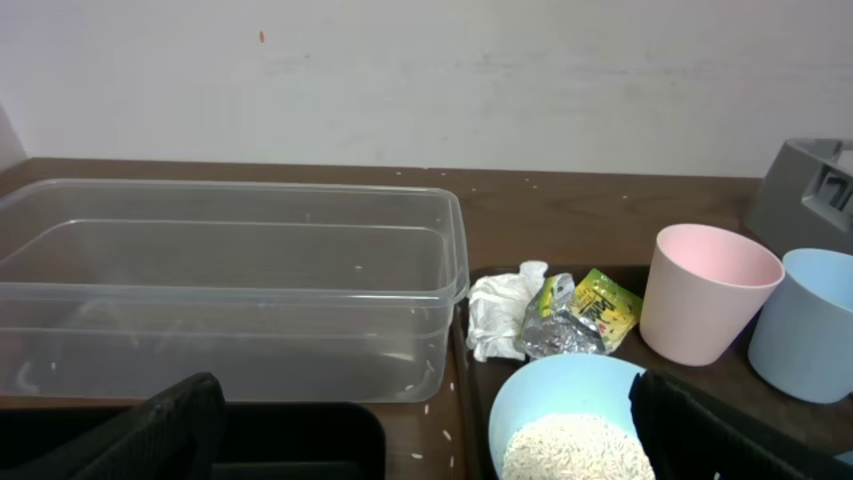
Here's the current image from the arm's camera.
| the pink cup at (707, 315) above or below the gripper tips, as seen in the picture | above |
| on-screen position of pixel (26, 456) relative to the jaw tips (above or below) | below |
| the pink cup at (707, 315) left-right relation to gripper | right |
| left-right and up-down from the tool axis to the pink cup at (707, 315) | right by 18 centimetres, down by 9 centimetres |
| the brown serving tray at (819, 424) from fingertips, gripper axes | right by 25 centimetres, down by 16 centimetres, forward by 13 centimetres |
